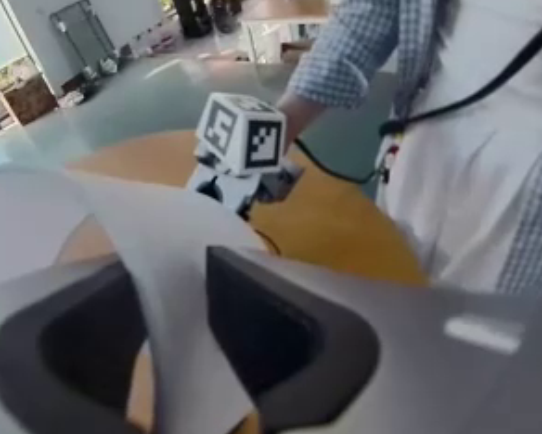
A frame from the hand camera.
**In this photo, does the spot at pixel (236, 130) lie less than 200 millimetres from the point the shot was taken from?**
No.

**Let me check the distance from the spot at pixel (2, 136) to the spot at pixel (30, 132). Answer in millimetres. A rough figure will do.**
536 millimetres.

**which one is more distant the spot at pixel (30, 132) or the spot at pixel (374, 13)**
The spot at pixel (30, 132).

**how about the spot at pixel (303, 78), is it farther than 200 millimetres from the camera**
Yes.

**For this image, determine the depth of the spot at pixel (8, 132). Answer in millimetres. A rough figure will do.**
2162 millimetres.

